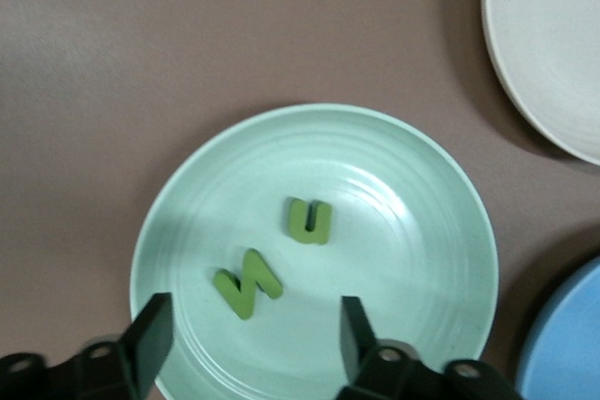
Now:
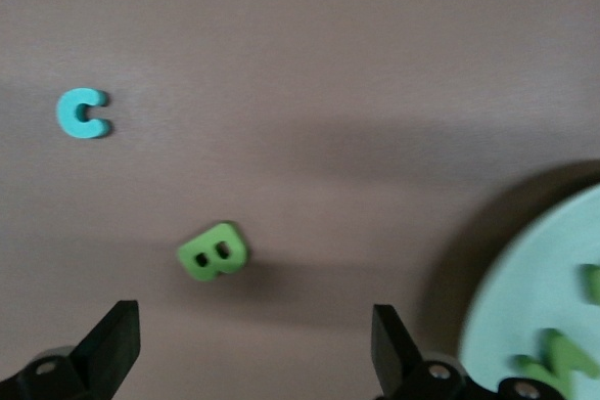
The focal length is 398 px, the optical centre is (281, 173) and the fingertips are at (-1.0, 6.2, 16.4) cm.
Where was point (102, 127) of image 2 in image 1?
out of view
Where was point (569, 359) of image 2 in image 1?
[256, 277]
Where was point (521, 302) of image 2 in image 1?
[228, 217]
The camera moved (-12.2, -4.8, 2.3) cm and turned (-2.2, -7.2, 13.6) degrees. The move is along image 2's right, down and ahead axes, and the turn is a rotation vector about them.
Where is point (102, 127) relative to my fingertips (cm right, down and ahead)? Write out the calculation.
In image 1: out of view, so can't triangulate
Depth ≈ 19.3 cm
Right of the camera = (x - centre x) * depth / focal length = (102 - 281) * 19.3 / 398 = -8.7 cm
Down from the camera = (y - centre y) * depth / focal length = (127 - 173) * 19.3 / 398 = -2.2 cm
From the fingertips = (right, down, depth) - fingertips = (-8.7, -2.2, 19.3) - (-1.0, 6.2, 16.4) = (-7.7, -8.4, 2.9) cm
Between the fingers? no
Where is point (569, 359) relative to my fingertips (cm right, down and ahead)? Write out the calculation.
In image 1: (256, 277)
Lens distortion: small
Without the rotation = (256, 277) rotated by (2.2, 7.2, -13.6) degrees = (329, 258)
Parallax in x = 329 - 569 = -240 px
Pixels from centre = 329 - 281 = 48 px
Depth = (focal length * move right - pixels from centre * move ahead) / parallax = (398 * (-12.2) - 48 * 2.3) / (-240) = (-4855.6 - 110.4) / (-240) = -4966 / (-240) = 20.7 cm
Right of the camera ≈ 15.2 cm
Down from the camera ≈ 9.8 cm
From the fingertips = (right, down, depth) - fingertips = (15.2, 9.8, 20.7) - (-1.0, 6.2, 16.4) = (16.2, 3.6, 4.3) cm
Between the fingers? no
